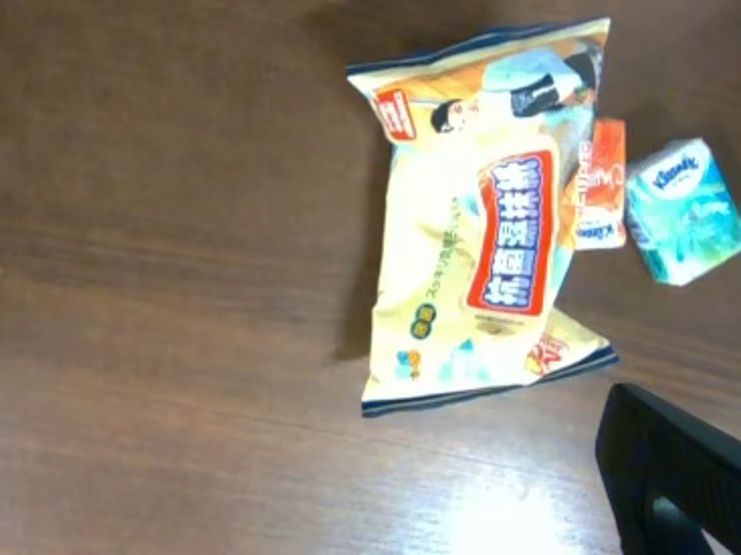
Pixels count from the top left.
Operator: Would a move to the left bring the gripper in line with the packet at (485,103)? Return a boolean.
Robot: false
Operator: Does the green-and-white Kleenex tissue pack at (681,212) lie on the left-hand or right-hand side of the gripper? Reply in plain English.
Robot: Right, no doubt.
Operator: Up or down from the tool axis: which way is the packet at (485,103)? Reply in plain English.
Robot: In gripper coordinates, pointing straight at the packet at (485,103) requires the gripper to move down.
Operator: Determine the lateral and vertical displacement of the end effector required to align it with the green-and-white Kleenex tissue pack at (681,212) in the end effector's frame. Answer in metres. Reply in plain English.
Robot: The gripper should go 0.231 metres right and 0.105 metres down.
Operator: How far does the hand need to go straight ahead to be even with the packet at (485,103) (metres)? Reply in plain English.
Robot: 0.247 metres.
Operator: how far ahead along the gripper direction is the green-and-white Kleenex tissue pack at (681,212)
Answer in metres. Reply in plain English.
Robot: 0.266 metres.
